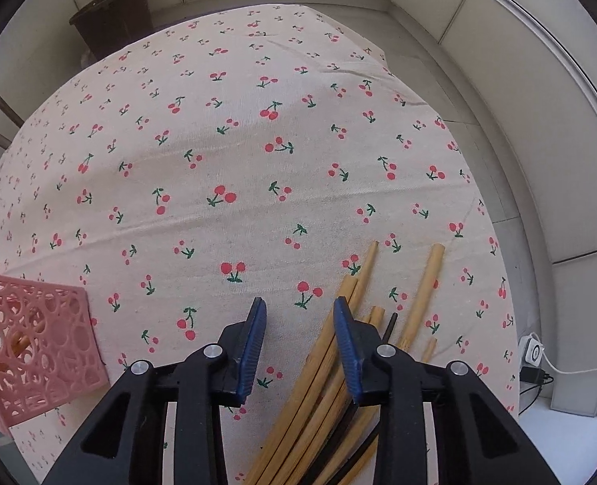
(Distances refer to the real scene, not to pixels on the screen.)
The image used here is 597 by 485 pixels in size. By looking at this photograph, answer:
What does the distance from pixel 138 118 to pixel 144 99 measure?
0.023 metres

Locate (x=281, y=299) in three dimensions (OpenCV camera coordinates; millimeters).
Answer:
(-9, 31, 132)

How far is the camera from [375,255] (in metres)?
0.141

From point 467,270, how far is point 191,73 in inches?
10.53

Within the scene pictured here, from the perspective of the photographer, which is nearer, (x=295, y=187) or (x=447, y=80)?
(x=295, y=187)

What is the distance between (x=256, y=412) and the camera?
0.115 m

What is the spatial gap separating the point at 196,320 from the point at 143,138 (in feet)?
0.432

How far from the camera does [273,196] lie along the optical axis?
0.470 ft

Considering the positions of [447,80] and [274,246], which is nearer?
[274,246]

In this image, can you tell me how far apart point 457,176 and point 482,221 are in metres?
0.041

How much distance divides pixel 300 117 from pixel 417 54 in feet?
2.748

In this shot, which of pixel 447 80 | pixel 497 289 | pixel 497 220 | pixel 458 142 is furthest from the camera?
pixel 447 80

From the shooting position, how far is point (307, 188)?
0.479 feet

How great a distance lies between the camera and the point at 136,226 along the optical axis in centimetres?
13.3

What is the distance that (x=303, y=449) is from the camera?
0.346ft

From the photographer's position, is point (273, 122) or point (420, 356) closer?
point (420, 356)

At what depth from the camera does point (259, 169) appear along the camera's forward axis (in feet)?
0.475

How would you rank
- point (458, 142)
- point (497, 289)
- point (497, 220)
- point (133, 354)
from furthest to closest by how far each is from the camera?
point (458, 142), point (497, 220), point (497, 289), point (133, 354)

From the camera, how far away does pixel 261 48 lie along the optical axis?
0.563 feet

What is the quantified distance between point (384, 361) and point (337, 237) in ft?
0.272

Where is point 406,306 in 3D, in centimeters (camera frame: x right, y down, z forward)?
(6.5, 3.8, 13.6)

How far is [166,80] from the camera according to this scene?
0.157 m

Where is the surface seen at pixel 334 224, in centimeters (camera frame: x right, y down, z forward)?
(2.1, -1.1, 14.3)
